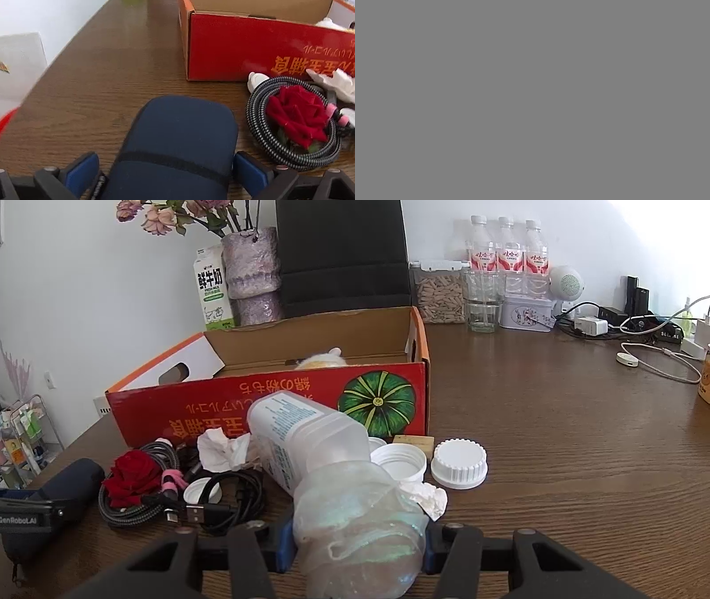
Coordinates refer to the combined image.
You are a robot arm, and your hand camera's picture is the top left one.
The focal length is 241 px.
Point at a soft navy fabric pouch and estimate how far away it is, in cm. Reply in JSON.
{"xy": [178, 148], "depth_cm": 13.3}
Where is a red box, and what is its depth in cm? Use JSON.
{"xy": [249, 49], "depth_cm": 21.1}
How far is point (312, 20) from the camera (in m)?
0.408
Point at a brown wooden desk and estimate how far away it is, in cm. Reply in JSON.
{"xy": [111, 75], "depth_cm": 25.3}
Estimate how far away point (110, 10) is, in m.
0.447
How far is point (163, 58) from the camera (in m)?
0.282
